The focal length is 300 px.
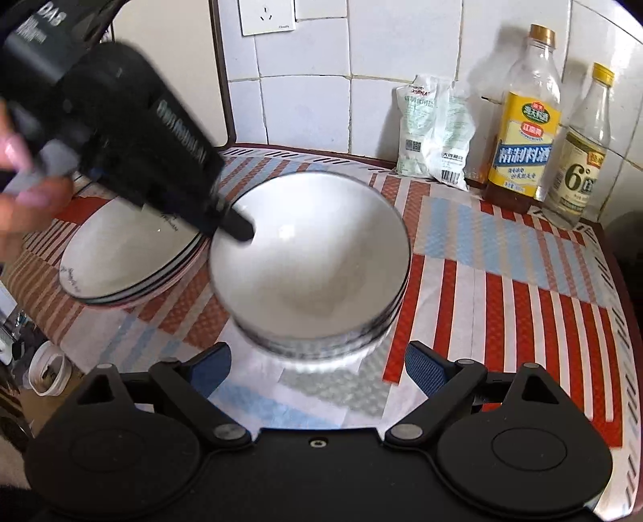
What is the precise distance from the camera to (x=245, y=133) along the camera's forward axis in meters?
0.49

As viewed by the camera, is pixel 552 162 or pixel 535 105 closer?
pixel 535 105

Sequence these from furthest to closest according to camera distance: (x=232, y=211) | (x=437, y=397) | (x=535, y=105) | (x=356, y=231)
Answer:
(x=535, y=105) → (x=356, y=231) → (x=232, y=211) → (x=437, y=397)

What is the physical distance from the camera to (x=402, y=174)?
39.9 cm

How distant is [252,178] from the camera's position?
0.41m

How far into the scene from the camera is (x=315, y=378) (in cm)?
21.6

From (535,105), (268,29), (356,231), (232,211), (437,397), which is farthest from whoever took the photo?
(268,29)

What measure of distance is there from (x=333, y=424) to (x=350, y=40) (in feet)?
1.48

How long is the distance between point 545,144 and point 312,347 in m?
0.36

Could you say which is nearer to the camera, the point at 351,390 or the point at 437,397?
the point at 437,397

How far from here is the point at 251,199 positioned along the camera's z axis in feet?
0.63

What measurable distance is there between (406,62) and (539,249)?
11.85 inches

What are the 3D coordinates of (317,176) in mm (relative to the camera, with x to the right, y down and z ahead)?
(0, -70, 198)

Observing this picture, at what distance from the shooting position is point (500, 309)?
243mm

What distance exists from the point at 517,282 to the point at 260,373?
0.875 ft

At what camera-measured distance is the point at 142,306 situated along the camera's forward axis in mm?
268

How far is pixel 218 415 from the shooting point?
6.2cm

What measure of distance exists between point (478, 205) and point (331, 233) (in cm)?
26.4

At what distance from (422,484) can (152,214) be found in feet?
1.28

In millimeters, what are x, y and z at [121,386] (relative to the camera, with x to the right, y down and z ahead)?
(-55, 30, 67)

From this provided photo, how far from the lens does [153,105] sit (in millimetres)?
85

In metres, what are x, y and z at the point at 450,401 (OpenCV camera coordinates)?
(0.034, 0.032, 0.067)

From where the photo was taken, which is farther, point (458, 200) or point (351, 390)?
point (458, 200)
